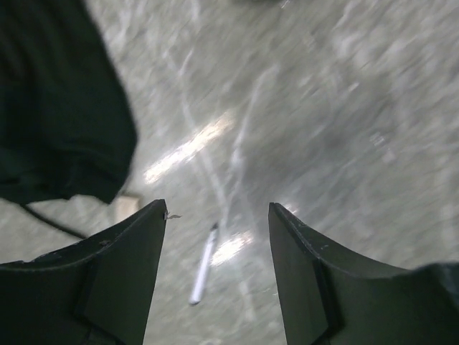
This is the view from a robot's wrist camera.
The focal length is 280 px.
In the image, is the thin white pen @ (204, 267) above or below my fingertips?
The thin white pen @ (204, 267) appears below the fingertips in the image.
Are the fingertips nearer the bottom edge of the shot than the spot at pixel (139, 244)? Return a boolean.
False.
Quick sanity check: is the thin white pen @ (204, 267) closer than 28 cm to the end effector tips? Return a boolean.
True
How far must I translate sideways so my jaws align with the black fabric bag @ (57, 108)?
Best guess: 15.5 cm to the left.
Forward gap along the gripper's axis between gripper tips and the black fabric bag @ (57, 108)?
12.9 cm in the pointing direction.
